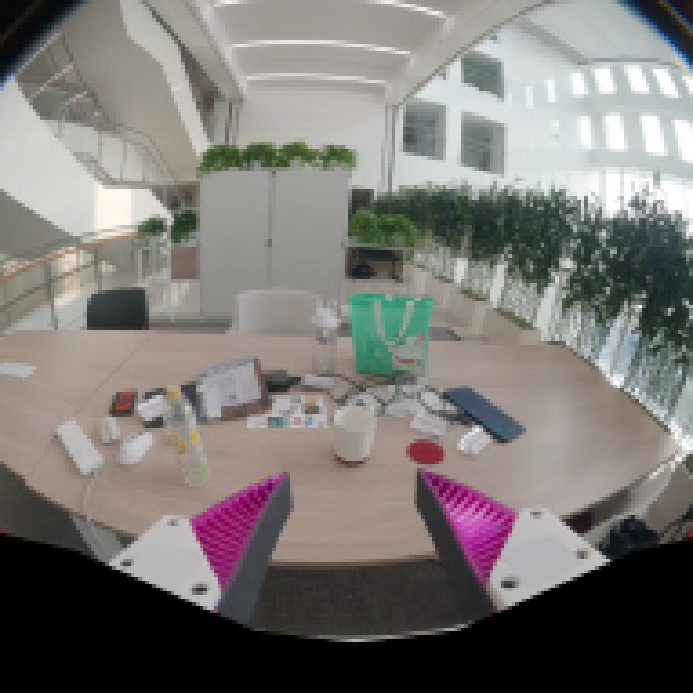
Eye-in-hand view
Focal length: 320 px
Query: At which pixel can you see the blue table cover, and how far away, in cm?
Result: Blue table cover not found
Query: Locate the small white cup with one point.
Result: (357, 429)
